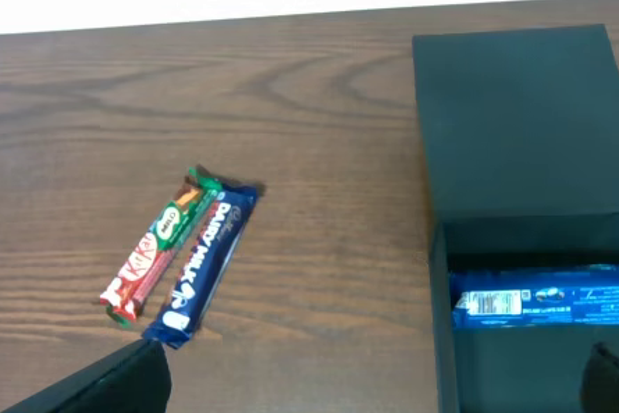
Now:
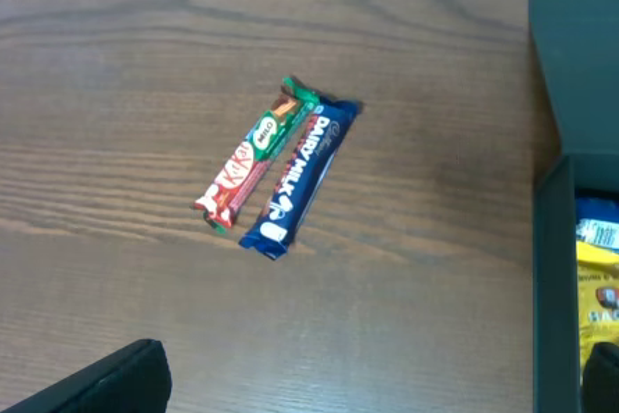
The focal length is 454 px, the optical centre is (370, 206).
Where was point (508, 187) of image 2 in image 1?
[404, 254]
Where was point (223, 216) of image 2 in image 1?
[127, 308]
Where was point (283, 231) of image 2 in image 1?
[185, 319]
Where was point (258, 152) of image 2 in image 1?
[161, 242]
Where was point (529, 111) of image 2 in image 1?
[420, 181]
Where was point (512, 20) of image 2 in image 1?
[401, 98]
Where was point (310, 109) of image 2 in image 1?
[214, 195]
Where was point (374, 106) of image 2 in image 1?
[276, 187]
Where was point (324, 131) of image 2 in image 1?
[225, 216]
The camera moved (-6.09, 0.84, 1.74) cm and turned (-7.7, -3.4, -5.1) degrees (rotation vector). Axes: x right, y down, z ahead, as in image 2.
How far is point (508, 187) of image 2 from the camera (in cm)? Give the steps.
Same point in image 1: (404, 254)
Lens distortion: small
Corrected for the turn = (404, 254) rotated by (7.7, 3.4, 5.1) degrees = (429, 197)
Parallax in x = 429 − 508 = -79 px
Pixels from centre = 429 − 370 = 59 px
Depth = (focal length × move right − pixels from centre × move ahead) / parallax = (454 × (-6.09) − 59 × 1.74) / (-79) = (-2764.86 − 102.66) / (-79) = -2867.52 / (-79) = 36.3 cm
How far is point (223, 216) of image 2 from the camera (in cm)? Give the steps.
Same point in image 1: (127, 308)
Lens distortion: small
Corrected for the turn = (127, 308) rotated by (7.7, 3.4, 5.1) degrees = (159, 224)
Parallax in x = 159 − 223 = -64 px
Pixels from centre = 159 − 370 = -211 px
Depth = (focal length × move right − pixels from centre × move ahead) / parallax = (454 × (-6.09) − (-211) × 1.74) / (-64) = (-2764.86 − (-367.14)) / (-64) = -2397.72 / (-64) = 37.5 cm
